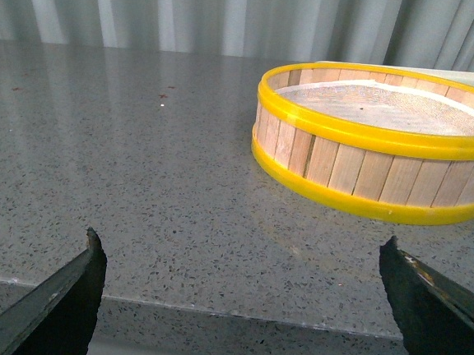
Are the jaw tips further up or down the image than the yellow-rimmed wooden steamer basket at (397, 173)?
Down.
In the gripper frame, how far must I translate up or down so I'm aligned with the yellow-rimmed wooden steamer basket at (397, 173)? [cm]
Down: 3.2 centimeters.
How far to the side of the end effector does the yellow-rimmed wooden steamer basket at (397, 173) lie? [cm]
Right: 11.6 centimeters.
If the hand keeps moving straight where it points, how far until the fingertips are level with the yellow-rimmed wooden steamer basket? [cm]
11.5 centimeters.
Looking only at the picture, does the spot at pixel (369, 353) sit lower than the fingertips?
Yes.
